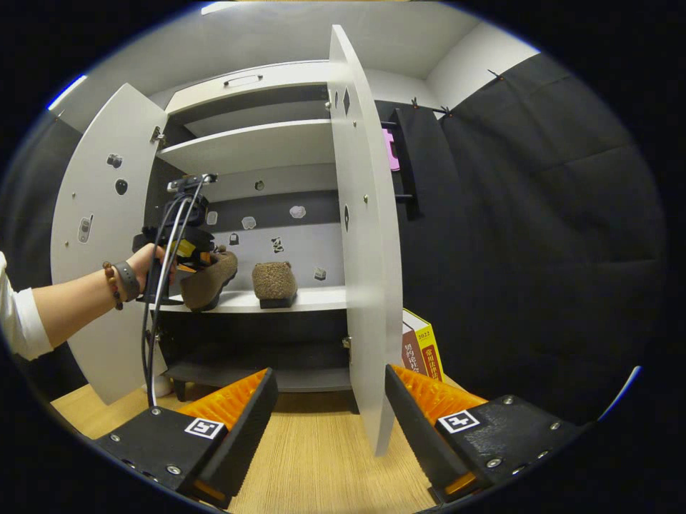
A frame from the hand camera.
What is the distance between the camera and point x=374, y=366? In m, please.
around 0.195 meters
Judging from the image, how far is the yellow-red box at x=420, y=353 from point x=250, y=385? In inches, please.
around 17.4 inches
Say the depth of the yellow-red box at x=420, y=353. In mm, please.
around 451 millimeters
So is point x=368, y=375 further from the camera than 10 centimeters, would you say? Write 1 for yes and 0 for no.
1
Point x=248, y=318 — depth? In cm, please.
around 63.4 centimeters
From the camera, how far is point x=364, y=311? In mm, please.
around 245 millimeters
